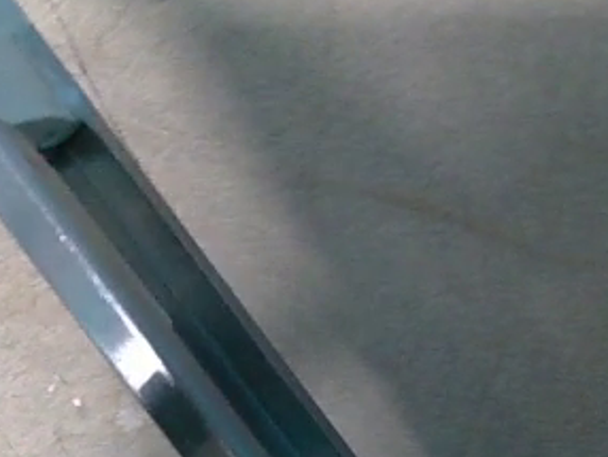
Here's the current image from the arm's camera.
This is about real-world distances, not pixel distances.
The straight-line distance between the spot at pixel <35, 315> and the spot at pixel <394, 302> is six centimetres.
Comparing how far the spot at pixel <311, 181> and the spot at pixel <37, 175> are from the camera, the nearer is the spot at pixel <37, 175>.
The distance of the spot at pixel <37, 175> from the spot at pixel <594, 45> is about six centimetres.
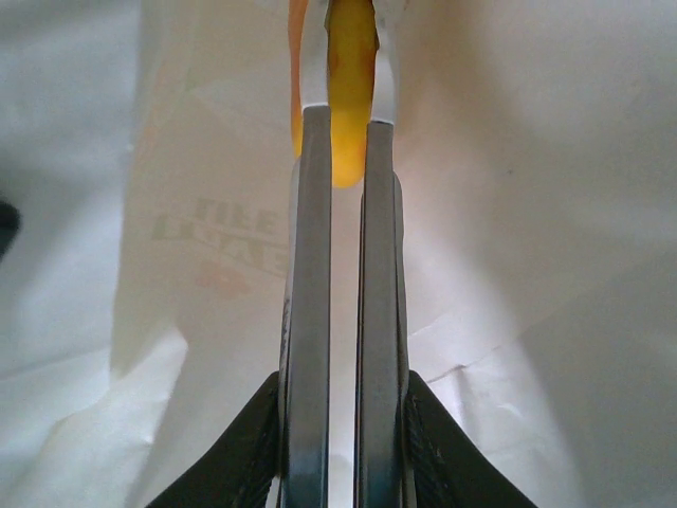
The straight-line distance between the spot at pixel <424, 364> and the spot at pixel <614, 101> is sixteen centimetres.
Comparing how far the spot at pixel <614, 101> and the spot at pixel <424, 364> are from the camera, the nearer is the spot at pixel <614, 101>.
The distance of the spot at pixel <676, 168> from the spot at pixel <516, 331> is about nine centimetres.
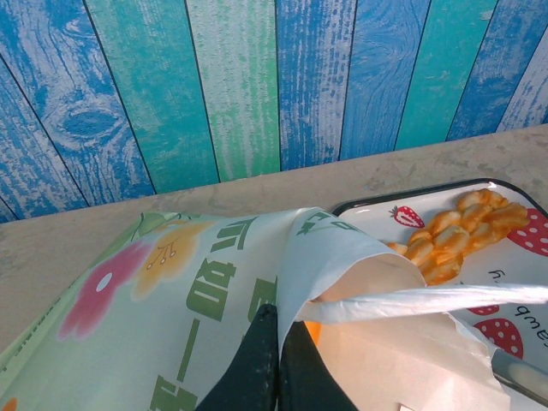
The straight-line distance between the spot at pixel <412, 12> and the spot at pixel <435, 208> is twenty-four centimetres.
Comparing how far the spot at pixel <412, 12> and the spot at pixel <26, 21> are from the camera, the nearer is the spot at pixel <26, 21>.
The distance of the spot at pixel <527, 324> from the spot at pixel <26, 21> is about fifty-seven centimetres.
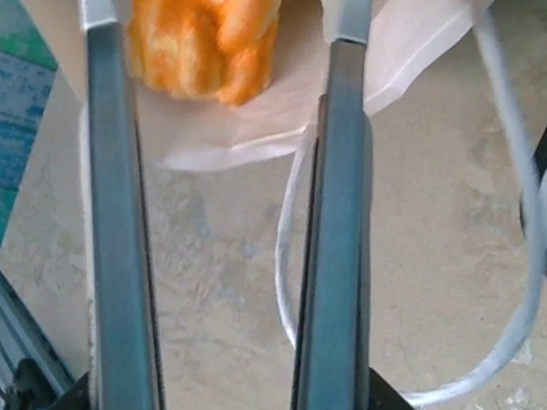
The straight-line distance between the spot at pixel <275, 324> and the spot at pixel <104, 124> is twenty-six centimetres.
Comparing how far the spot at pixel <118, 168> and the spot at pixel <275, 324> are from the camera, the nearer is the spot at pixel <118, 168>.
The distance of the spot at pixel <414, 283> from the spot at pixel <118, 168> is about twenty-two centimetres.
